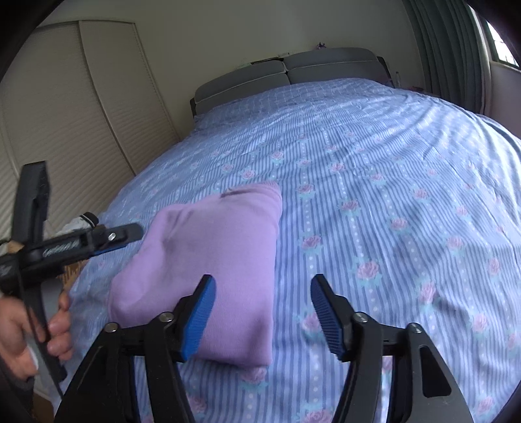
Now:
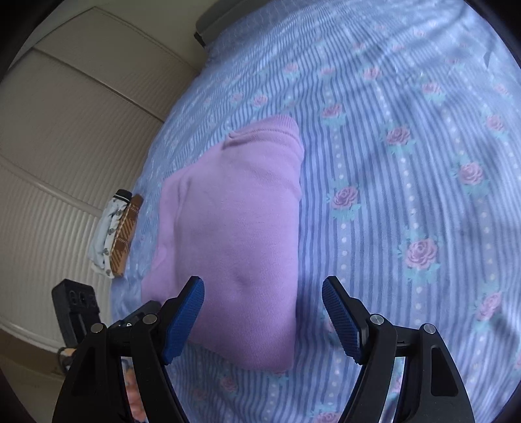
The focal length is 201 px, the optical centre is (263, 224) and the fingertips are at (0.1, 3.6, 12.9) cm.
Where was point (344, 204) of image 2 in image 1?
[311, 245]
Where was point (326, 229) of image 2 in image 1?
[297, 261]
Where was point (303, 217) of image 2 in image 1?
[278, 254]
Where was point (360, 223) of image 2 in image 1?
[322, 256]
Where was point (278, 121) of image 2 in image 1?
[270, 184]
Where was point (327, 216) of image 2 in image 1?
[297, 253]
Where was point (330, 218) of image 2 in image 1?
[301, 253]
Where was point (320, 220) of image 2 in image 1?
[292, 255]
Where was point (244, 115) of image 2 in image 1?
[233, 182]
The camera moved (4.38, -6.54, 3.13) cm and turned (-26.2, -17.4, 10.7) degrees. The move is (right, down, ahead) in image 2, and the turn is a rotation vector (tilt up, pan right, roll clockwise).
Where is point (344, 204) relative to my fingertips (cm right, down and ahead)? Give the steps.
Same point in image 1: (311, 245)
Lens distortion: small
Without the rotation = (311, 245) rotated by (26.2, 17.4, -10.7) degrees = (385, 127)
Shift in y = 127 − 204 = -77 px
Pixels from centre = 127 − 224 = -97 px
Depth = (focal length × move down − pixels from centre × move ahead) ÷ shift = (201 × (-6.54) − (-97) × 3.13) ÷ (-77) = (-1314.54 − (-303.61)) ÷ (-77) = -1010.93 ÷ (-77) = 13.1 cm
Right of the camera ≈ 5.6 cm
Down from the camera ≈ -1.4 cm
From the fingertips = (right, down, depth) − fingertips = (5.6, -1.4, 13.1) − (0.1, 3.6, 12.9) = (5.5, -5.0, 0.2) cm
If I closed now, would that point be between the fingertips? no
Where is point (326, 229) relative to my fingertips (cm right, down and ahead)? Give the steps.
Same point in image 1: (297, 261)
Lens distortion: small
Without the rotation = (297, 261) rotated by (26.2, 17.4, -10.7) degrees = (366, 151)
Shift in y = 151 − 229 = -78 px
Pixels from centre = 151 − 224 = -73 px
Depth = (focal length × move down − pixels from centre × move ahead) ÷ shift = (201 × (-6.54) − (-73) × 3.13) ÷ (-78) = (-1314.54 − (-228.49)) ÷ (-78) = -1086.05 ÷ (-78) = 13.9 cm
Right of the camera ≈ 4.5 cm
Down from the camera ≈ 0.4 cm
From the fingertips = (right, down, depth) − fingertips = (4.5, 0.4, 13.9) − (0.1, 3.6, 12.9) = (4.4, -3.2, 1.0) cm
If I closed now, would that point be between the fingertips? no
